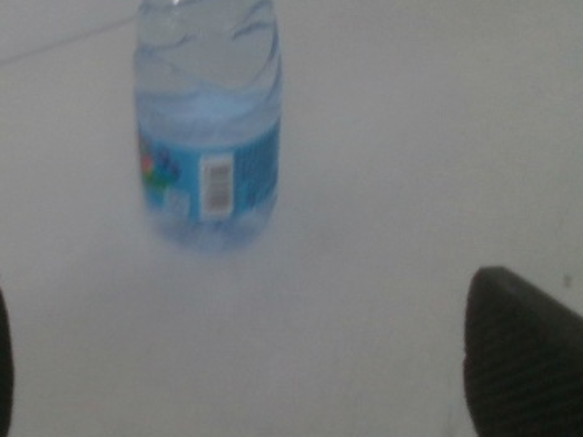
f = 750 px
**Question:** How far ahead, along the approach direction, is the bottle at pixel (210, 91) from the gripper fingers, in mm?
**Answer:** Something like 178 millimeters.

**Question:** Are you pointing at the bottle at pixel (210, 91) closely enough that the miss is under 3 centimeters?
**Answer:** yep

